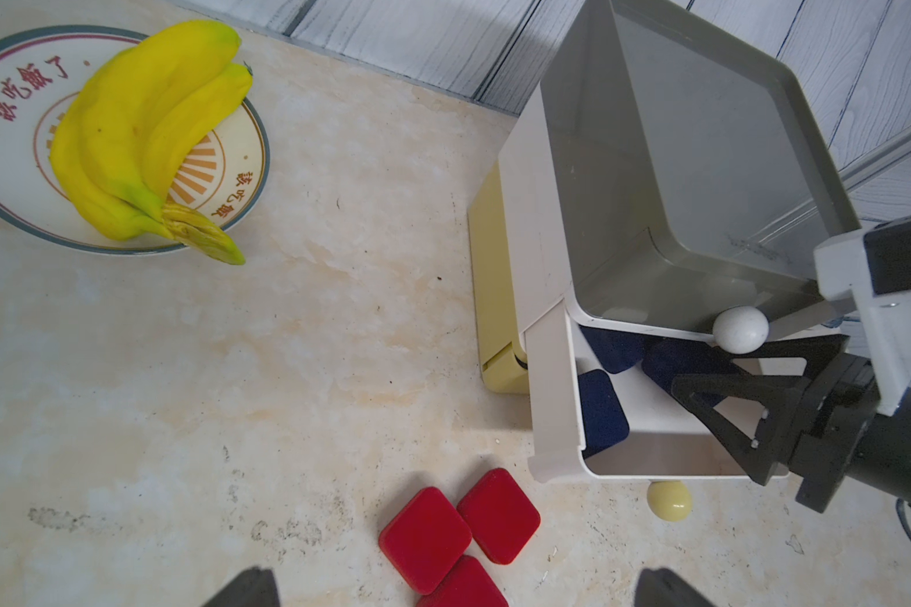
how much do we shift the wrist sideways to center the fingers on the white knob at column 740, row 329
(in metres)
right 0.181m
how much further does the gripper need to advance to be level with the white knob at column 740, row 329
(in metres)
0.159m
